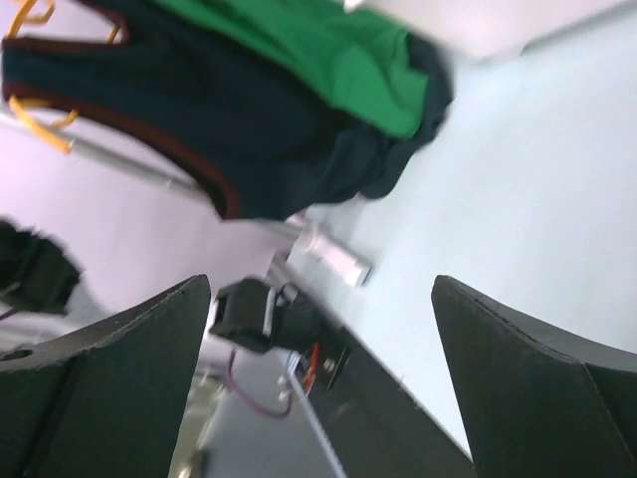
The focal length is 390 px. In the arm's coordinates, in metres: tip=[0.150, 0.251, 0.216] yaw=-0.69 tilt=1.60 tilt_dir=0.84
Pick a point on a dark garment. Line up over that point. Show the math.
Dark garment: at (266, 148)
Where the gripper would land: (618, 385)
Offset right in the picture ~ -0.209 m
Offset up in the picture ~ 0.369 m
Picture right, in the arm's axes = (cos(yaw), sin(yaw)) = (cos(-0.69), sin(-0.69)) = (0.771, -0.637)
Picture up, in the arm's axes = (-sin(yaw), cos(yaw)) = (0.637, 0.771)
Move = offset right * picture right + offset up * picture up = -0.209 * (0.771, -0.637) + 0.369 * (0.637, 0.771) = (0.074, 0.418) m
New position = tip + move = (0.150, 0.251) + (0.074, 0.418) = (0.224, 0.669) m
Length of the move = sqrt(0.074**2 + 0.418**2) = 0.424 m
Lined up before the move (within 0.02 m)? 0.424 >= 0.02, so no
